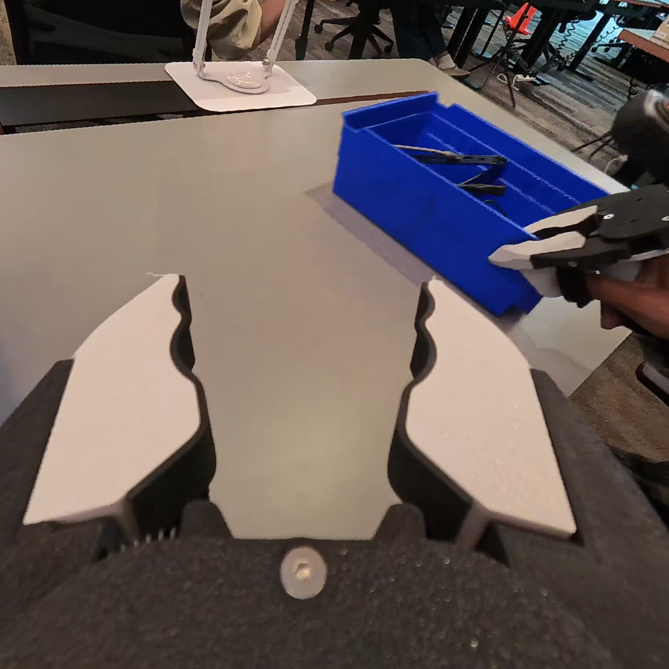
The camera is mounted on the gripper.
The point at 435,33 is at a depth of 281.6cm.
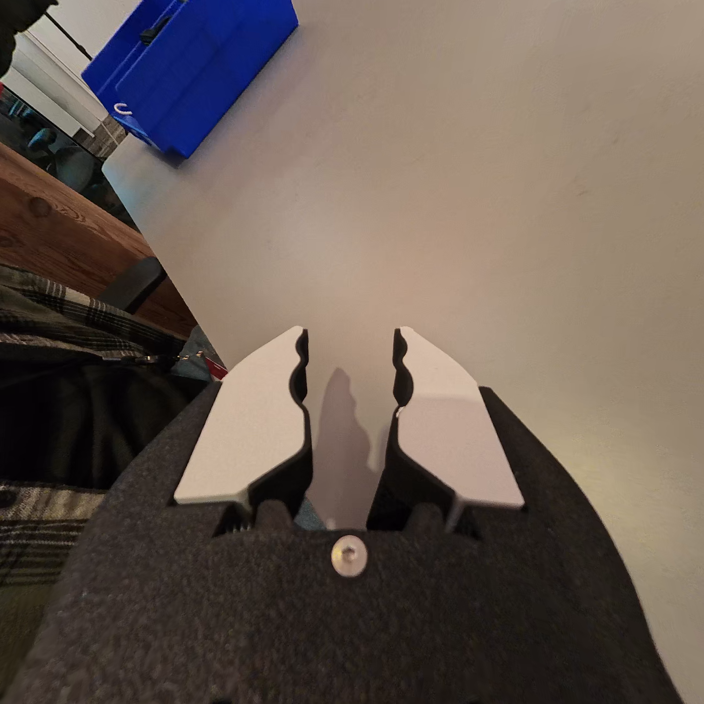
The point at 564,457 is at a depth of 15.0cm.
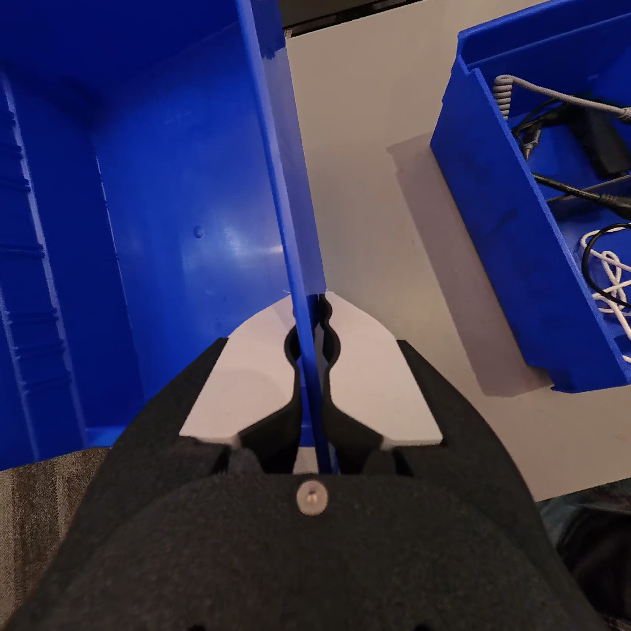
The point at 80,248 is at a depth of 20.5cm.
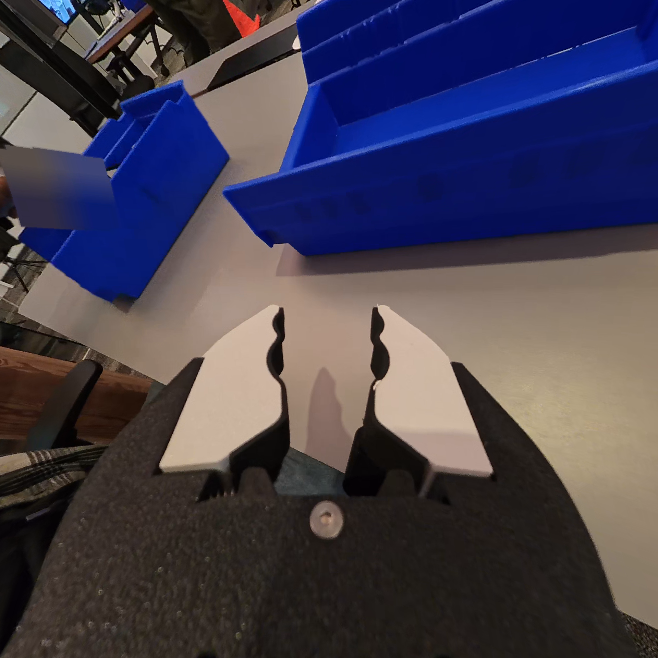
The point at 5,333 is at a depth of 172.9cm.
